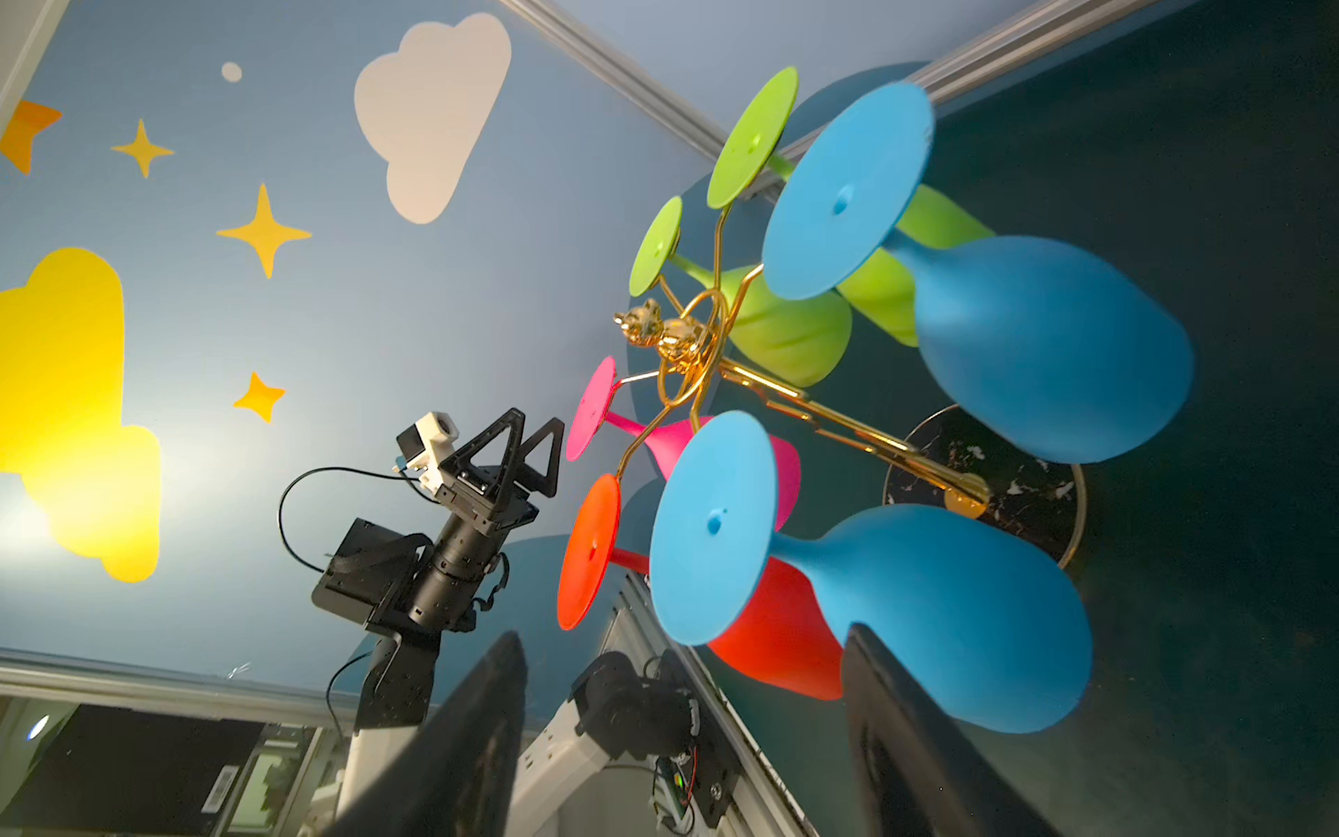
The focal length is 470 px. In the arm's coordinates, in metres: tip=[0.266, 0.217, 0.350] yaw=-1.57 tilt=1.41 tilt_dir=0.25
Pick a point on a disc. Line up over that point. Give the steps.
Disc: at (853, 184)
Where the gripper would land: (1258, 798)
Gap right in the picture ≈ 0.065 m, ignoring height (the point only appears left of the landing spot because of the viewpoint)
Gap up in the picture ≈ 0.132 m
Picture right, in the arm's axes = (cos(yaw), sin(yaw)) = (cos(-1.57), sin(-1.57)) = (0.001, -1.000)
Picture up, in the arm's axes = (-sin(yaw), cos(yaw)) = (1.000, 0.001)
Move = gap right * picture right + gap up * picture up = 0.065 * (0.001, -1.000) + 0.132 * (1.000, 0.001) = (0.132, -0.065) m
New position = tip + move = (0.266, 0.217) + (0.132, -0.065) = (0.398, 0.152) m
Distance to move = sqrt(0.132^2 + (-0.065)^2) = 0.147 m
Lined up before moving (within 0.02 m)? 0.147 >= 0.02, so no
